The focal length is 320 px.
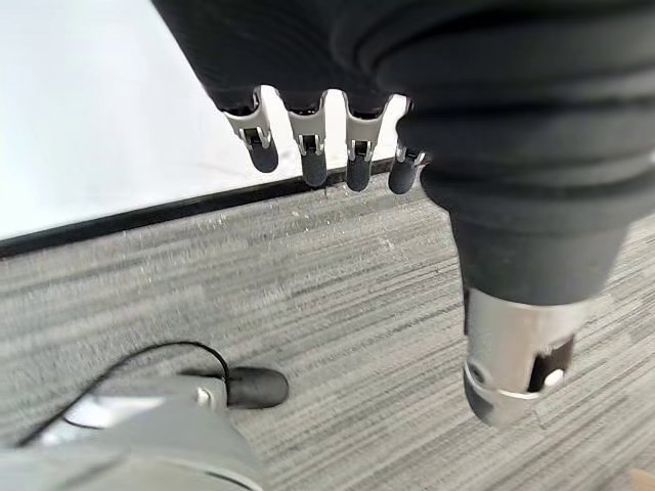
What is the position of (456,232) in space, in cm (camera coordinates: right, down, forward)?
(2.6, -0.6, 6.7)

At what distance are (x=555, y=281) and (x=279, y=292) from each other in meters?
0.548

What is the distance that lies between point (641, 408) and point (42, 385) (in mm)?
1178

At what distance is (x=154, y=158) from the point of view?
427 millimetres

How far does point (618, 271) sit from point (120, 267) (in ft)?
3.621

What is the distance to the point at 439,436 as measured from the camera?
60.0 centimetres

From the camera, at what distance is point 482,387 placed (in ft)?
0.267

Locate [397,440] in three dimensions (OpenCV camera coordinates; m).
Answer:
(0.113, 0.321, 0.580)

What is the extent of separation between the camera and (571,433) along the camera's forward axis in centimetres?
66.9

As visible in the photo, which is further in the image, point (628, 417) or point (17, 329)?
point (628, 417)

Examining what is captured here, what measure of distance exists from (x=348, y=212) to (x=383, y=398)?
36.7cm

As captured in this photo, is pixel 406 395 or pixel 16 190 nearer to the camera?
pixel 16 190

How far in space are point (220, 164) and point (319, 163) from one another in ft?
1.200

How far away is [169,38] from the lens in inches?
11.22

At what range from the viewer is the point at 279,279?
0.591m

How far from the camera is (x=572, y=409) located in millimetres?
682

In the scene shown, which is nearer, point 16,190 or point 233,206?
point 16,190

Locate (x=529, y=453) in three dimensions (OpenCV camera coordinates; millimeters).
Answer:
(387, 379, 636)

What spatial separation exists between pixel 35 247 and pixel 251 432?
1.482 feet

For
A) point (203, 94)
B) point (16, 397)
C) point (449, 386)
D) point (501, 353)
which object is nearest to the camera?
point (501, 353)

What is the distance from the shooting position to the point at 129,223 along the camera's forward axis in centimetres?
54.0

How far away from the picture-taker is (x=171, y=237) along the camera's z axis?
56.1 cm

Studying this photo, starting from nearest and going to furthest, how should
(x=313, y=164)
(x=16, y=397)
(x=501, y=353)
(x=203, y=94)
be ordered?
(x=501, y=353) → (x=313, y=164) → (x=203, y=94) → (x=16, y=397)
